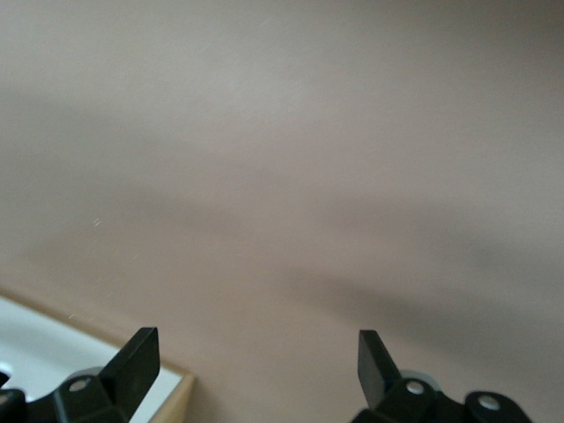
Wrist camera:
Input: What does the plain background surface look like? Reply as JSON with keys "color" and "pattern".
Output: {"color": "beige-grey", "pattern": "plain"}
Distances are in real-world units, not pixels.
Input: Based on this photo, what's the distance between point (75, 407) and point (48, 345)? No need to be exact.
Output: about 35 centimeters
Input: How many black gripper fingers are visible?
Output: Two
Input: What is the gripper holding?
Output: Nothing
